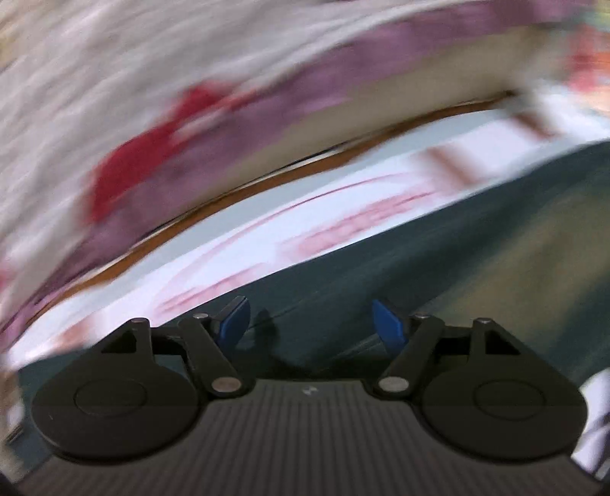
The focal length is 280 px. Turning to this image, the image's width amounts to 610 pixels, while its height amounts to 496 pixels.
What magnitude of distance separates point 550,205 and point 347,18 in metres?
0.259

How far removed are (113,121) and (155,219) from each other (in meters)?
0.108

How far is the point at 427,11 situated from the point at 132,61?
9.86 inches

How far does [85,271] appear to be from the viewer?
23.5cm

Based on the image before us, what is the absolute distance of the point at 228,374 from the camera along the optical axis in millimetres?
67

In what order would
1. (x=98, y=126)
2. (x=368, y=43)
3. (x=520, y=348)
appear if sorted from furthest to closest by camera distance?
1. (x=368, y=43)
2. (x=98, y=126)
3. (x=520, y=348)

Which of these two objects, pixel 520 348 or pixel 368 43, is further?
pixel 368 43

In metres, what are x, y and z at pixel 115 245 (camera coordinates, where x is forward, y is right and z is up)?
(0.236, -0.195, -0.001)

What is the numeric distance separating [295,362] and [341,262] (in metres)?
0.080

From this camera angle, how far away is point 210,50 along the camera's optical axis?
160 mm

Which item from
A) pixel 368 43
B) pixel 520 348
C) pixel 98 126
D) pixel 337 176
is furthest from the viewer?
pixel 337 176

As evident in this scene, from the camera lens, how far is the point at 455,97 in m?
0.301

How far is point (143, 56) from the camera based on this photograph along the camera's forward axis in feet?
0.454

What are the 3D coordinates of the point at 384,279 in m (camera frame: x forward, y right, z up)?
(0.197, 0.051, -0.024)

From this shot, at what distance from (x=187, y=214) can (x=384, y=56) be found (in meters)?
0.236

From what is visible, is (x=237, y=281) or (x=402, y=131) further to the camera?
(x=402, y=131)

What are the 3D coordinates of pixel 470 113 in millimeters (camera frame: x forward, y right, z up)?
(308, 209, 173)

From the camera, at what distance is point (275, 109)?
220 millimetres

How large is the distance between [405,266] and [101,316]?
0.271m

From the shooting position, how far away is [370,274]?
20.1 centimetres

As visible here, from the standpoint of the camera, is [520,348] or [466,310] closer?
[520,348]

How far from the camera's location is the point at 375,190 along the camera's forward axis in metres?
0.250

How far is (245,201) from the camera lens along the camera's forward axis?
0.259 m
